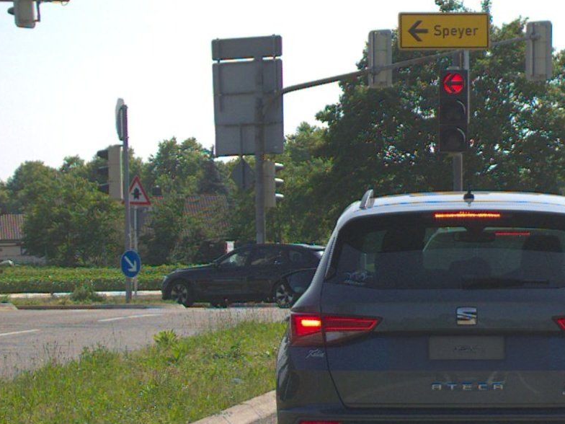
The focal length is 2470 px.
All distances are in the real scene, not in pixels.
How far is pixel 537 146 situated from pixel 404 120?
4261mm

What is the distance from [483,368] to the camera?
1085cm

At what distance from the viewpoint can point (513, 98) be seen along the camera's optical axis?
7412 cm

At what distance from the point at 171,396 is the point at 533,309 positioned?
7479 millimetres

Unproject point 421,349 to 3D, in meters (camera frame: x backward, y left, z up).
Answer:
(-10.80, -0.61, -0.60)

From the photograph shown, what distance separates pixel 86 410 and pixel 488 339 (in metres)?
6.51

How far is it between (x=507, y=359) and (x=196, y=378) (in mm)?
9245

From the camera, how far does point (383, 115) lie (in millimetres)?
74251

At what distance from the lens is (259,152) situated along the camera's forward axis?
60.0m

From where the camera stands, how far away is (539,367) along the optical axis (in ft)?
35.7

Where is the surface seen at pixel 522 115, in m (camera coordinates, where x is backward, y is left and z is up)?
(-74.12, -7.20, 2.89)

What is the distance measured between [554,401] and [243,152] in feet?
163

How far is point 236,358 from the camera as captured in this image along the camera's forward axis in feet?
74.0

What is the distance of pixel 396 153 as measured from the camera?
246 ft

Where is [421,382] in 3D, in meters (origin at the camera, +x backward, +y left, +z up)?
(-10.82, -0.61, -0.74)

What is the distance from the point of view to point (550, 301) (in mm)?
10767

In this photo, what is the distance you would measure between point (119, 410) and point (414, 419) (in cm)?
605

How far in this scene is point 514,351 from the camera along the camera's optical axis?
35.6 feet
